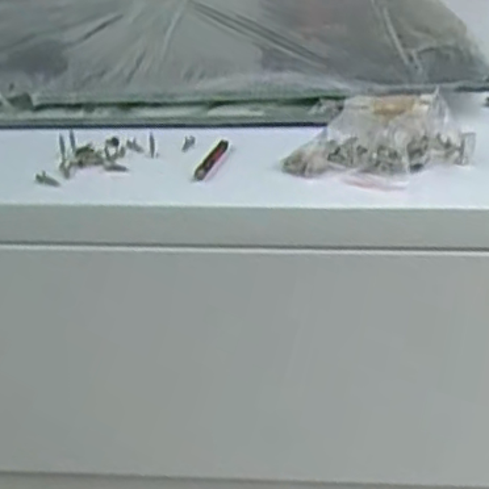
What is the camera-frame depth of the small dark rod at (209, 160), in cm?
47.4
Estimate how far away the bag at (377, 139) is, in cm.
48.5
